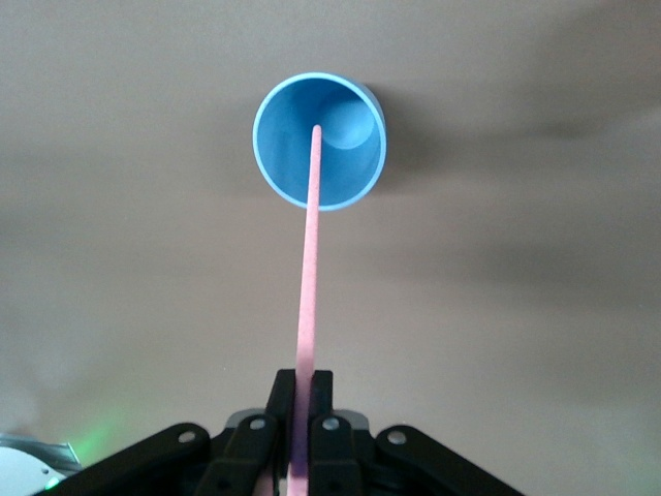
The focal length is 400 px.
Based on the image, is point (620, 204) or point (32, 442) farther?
point (32, 442)

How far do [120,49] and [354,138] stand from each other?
21.0 cm

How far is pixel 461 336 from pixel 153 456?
34.3 cm

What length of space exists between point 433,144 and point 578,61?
4.40 inches

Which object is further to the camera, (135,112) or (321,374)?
(135,112)

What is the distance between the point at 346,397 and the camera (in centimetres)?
45.9

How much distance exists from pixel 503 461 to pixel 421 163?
0.368 m

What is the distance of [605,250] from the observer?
334 millimetres

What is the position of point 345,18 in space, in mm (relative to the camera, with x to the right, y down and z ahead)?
(9, -170, 291)

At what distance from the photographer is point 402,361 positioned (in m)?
0.423

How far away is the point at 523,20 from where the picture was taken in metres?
0.272

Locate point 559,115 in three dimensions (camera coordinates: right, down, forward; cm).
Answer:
(16.8, -10.0, 29.4)

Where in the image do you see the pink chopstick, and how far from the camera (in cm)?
(308, 258), 19.0 cm

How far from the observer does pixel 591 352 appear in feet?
1.244

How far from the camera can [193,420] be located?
1.723 feet

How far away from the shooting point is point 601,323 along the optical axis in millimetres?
364

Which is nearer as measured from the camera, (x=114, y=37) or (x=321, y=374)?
(x=321, y=374)

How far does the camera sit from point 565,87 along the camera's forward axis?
286mm
